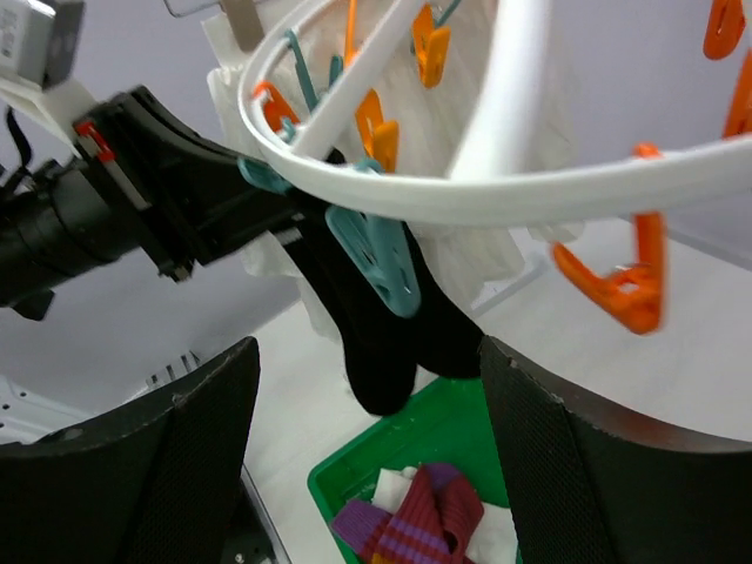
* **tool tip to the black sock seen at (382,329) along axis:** 12.4 cm
